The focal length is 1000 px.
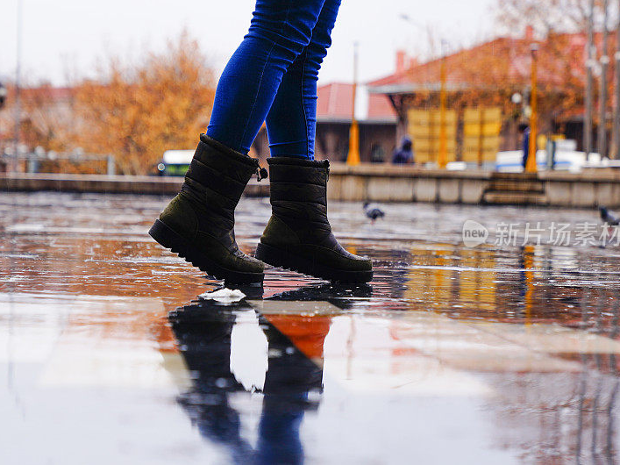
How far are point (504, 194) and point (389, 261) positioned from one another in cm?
1671

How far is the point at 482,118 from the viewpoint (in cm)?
2327

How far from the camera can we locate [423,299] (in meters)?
2.99

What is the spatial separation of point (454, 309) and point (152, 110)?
54.3 m

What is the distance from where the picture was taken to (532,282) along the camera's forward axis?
11.9 ft

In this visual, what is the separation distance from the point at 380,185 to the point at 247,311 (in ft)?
59.7

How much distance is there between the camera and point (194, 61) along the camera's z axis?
55.4 m

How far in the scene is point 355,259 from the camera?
11.3 feet

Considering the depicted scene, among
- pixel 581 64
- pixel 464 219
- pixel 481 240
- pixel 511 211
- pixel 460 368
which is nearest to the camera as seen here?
pixel 460 368

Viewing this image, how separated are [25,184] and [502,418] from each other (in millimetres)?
21035

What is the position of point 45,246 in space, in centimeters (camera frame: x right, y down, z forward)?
(-125, 7, 472)

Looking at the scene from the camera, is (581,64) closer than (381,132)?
Yes

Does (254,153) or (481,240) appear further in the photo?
(254,153)

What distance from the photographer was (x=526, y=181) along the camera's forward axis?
2085cm

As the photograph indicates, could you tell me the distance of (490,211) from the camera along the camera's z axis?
51.2 feet

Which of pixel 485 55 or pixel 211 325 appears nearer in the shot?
pixel 211 325

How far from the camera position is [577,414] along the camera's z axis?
1548 mm

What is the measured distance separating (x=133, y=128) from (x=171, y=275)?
5462cm

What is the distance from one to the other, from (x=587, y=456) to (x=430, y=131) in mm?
23252

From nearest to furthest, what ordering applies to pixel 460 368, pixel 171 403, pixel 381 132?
pixel 171 403
pixel 460 368
pixel 381 132

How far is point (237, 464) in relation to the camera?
1238 millimetres

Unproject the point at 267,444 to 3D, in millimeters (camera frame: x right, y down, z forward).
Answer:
(-57, 283, 1337)

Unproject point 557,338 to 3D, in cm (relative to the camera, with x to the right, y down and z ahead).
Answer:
(57, 24, 230)
